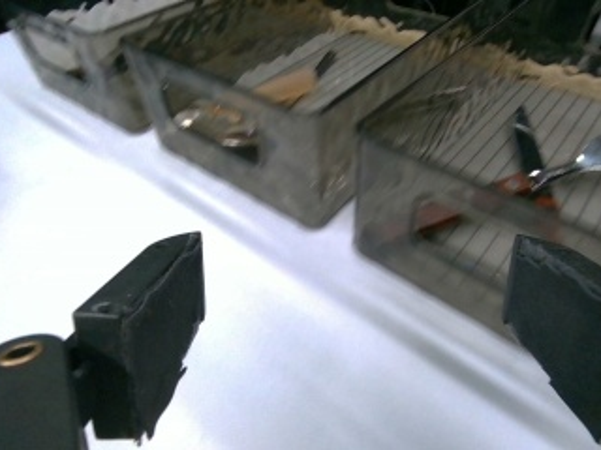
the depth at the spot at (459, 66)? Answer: That's 22.5 cm.
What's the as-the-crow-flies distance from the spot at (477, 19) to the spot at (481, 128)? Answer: I'd say 7.4 cm.
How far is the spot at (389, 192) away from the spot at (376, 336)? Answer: Approximately 6.7 cm.
